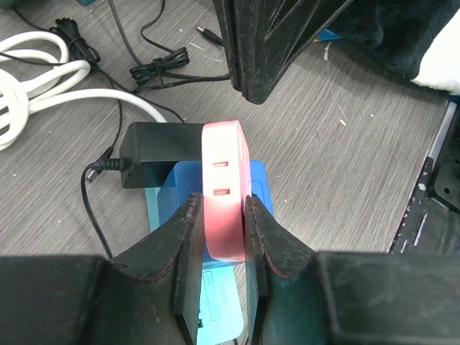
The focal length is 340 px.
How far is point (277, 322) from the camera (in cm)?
5.8
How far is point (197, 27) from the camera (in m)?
0.356
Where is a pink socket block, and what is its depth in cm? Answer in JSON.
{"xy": [227, 175], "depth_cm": 14.4}
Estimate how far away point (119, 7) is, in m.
0.347
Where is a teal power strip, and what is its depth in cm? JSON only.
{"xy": [220, 318], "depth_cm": 23.2}
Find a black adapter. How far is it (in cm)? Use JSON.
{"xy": [160, 144], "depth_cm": 21.3}
